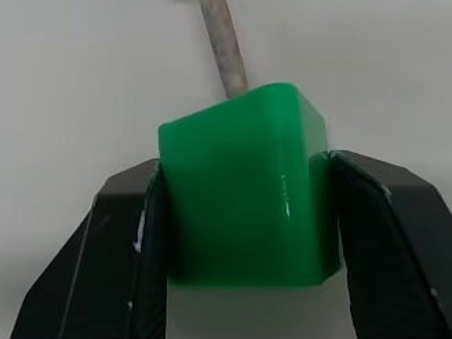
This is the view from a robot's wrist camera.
### Does a 5.7 cm opening suffice to grasp the green block across its width?
Yes.

### Could you estimate how far the green block is from the camera?
Roughly 8.1 cm.

